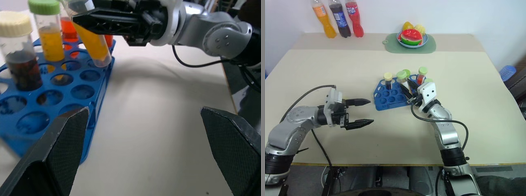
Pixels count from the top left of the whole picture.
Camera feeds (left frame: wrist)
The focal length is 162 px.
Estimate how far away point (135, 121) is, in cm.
22.4
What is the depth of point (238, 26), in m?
0.232
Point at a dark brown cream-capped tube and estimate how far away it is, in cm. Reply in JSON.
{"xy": [18, 52], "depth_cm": 15.3}
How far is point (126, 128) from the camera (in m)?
0.214
